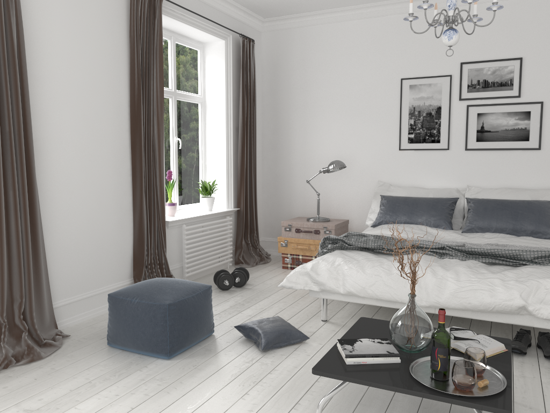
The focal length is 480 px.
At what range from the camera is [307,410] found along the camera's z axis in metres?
2.40

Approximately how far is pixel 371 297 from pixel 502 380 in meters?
1.37

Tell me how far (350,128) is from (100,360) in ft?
12.8

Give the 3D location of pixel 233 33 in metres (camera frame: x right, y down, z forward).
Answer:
(-0.48, -2.01, 5.54)

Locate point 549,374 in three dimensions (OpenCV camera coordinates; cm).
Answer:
(162, 99, 281)

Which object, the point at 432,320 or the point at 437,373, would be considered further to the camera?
the point at 432,320

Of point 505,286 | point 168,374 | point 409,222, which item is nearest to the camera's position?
point 168,374

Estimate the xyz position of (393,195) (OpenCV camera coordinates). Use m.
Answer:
(1.31, -0.12, 5.27)

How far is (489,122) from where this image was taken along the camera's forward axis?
5.06 m

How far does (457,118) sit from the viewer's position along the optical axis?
520 centimetres

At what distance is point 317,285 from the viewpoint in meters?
3.57

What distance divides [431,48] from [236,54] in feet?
7.27

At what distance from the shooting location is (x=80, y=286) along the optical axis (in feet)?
12.1

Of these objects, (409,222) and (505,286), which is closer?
(505,286)

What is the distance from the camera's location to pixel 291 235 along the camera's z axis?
5425mm

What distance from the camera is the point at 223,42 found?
546cm

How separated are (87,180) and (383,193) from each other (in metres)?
3.15

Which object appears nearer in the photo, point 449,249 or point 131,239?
point 449,249

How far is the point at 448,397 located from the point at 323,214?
13.6 feet

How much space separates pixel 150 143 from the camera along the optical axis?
424 cm

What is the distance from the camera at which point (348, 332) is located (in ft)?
8.55

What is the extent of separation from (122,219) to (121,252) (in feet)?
0.92

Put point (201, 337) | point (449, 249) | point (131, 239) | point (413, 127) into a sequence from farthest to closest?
point (413, 127) > point (131, 239) > point (449, 249) > point (201, 337)
